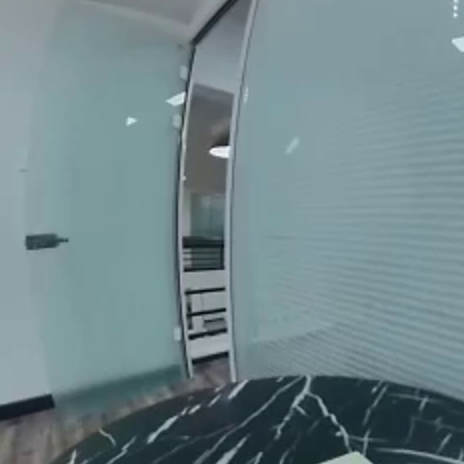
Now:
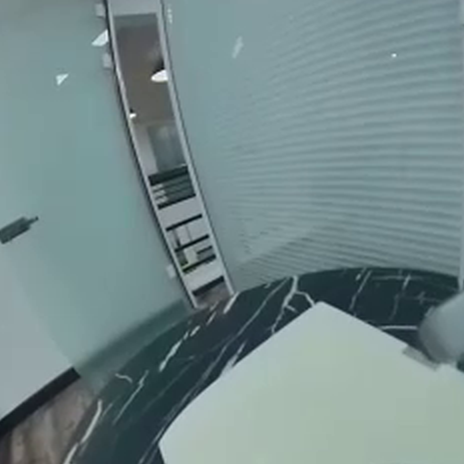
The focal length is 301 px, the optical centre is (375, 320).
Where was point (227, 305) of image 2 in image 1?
[233, 390]
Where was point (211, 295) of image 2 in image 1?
[209, 367]
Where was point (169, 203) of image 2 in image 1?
[193, 268]
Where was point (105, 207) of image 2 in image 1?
[133, 253]
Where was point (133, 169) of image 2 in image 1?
[171, 226]
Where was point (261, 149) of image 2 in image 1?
[299, 243]
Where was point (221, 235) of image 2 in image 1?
[237, 312]
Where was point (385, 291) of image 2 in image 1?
[400, 409]
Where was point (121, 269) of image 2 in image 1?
[130, 317]
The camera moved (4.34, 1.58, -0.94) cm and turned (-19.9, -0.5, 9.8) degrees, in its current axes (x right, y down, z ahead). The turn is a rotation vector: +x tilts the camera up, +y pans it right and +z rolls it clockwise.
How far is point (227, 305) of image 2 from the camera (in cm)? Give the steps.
In image 1: (233, 390)
Lens distortion: too large to triangulate
Depth ≈ 60.0 cm
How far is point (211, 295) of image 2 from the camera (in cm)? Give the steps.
In image 1: (209, 367)
Lens distortion: too large to triangulate
Depth ≈ 218.5 cm
